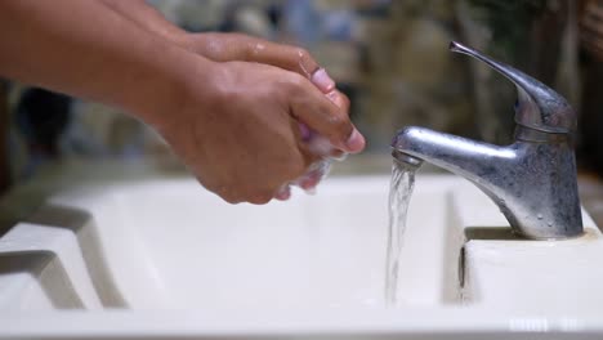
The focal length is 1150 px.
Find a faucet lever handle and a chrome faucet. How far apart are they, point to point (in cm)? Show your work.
Faucet lever handle: at (531, 98), depth ≈ 82.7 cm
Chrome faucet: at (518, 164), depth ≈ 83.4 cm
Offset in the image plane ≈ 4.8 cm
Depth offset = 83.4 - 82.7 = 0.7 cm
Distance = √(offset in the image plane² + depth offset²) = √(4.8² + 0.7²) = 4.9 cm
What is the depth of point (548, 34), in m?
1.033
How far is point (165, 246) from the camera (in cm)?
101.1
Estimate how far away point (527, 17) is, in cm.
104.3
